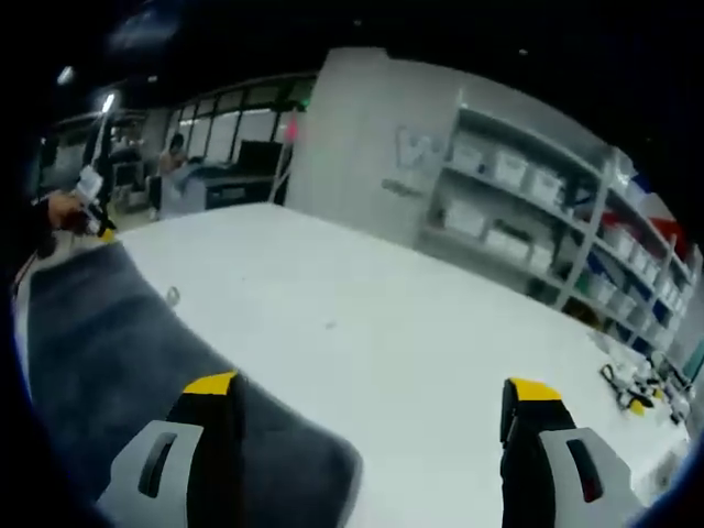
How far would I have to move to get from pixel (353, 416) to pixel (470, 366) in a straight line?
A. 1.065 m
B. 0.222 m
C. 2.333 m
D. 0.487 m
B
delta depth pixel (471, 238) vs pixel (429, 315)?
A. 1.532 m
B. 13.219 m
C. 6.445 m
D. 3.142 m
A
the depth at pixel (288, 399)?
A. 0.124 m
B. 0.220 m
B
